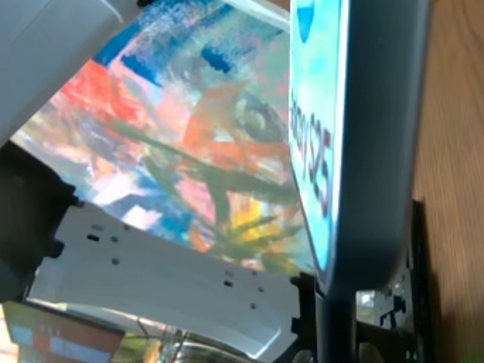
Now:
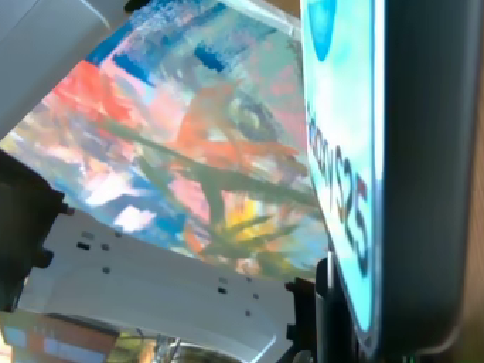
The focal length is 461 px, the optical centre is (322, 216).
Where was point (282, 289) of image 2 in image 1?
[287, 284]
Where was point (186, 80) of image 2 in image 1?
[192, 80]
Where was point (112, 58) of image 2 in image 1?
[120, 59]
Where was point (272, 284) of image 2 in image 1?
[277, 278]
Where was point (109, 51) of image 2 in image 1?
[117, 52]
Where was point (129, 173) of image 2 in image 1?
[136, 173]
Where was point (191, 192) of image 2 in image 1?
[197, 192]
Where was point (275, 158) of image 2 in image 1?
[280, 158]
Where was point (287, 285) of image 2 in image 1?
[292, 280]
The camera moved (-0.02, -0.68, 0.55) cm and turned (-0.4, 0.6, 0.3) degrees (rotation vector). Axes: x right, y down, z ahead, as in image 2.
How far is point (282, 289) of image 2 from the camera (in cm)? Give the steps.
Match in image 1: (287, 284)
Lens distortion: small
With the camera's turn undone = (287, 284) rotated by (0.4, -0.6, -0.3) degrees = (283, 281)
Parallax in y = 281 - 289 = -8 px, too small to triangulate
Depth by eye ≈ 39.7 cm
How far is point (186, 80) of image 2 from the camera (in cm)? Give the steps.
Match in image 1: (192, 80)
Lens distortion: small
With the camera's turn undone = (192, 80) rotated by (0.4, -0.6, -0.3) degrees = (186, 77)
Parallax in y = 77 - 80 = -3 px, too small to triangulate
Depth by eye ≈ 89.5 cm
